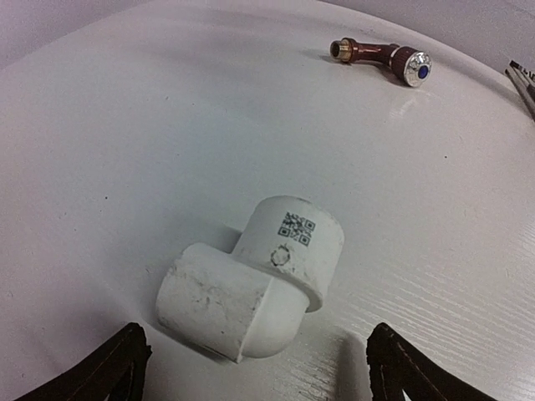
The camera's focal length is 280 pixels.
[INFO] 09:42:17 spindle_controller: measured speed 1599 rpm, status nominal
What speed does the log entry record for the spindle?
1599 rpm

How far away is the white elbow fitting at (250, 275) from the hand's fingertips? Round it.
1 inch

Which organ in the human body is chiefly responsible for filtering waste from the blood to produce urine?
The kidney

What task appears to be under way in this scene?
Picking up a pipe fitting

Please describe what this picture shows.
A white elbow-shaped pipe fitting marked with a QR code lies on a pale surface between two dark gripper fingers, with a reddish-brown metal fitting farther back.

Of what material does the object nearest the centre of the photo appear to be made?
It appears to be made of plastic.

